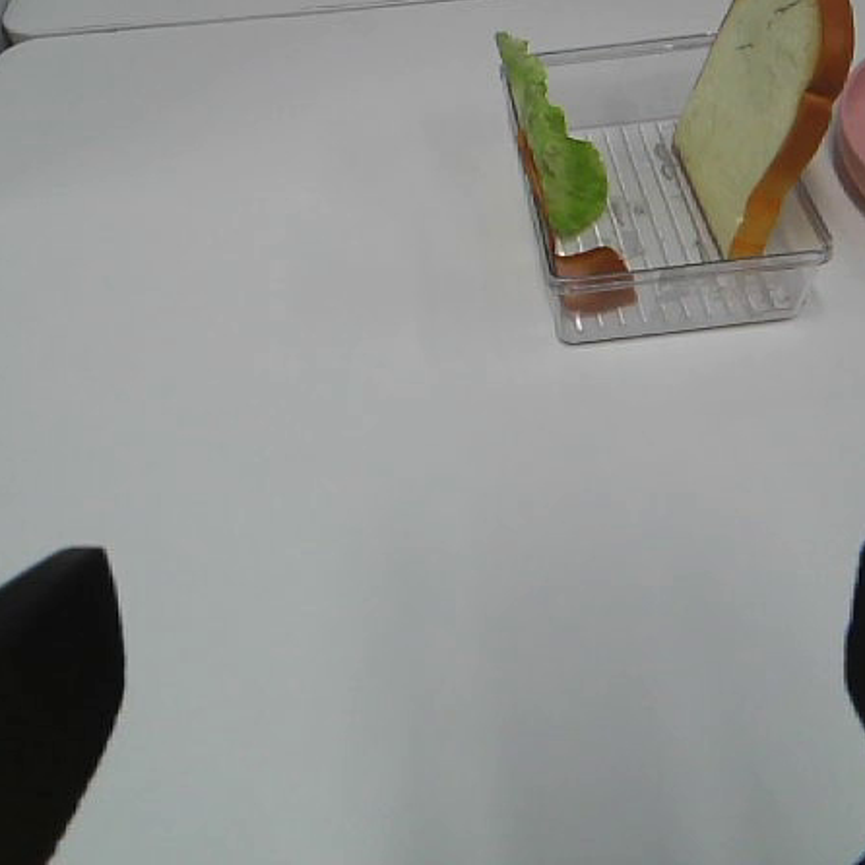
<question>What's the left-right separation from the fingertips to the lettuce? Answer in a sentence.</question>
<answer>The arm's lateral step to align the jaws with the lettuce is 5 cm right.</answer>
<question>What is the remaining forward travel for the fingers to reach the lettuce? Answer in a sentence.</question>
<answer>Only counting the approach direction, the lettuce is forward of the fingertip plane by 40 cm.</answer>
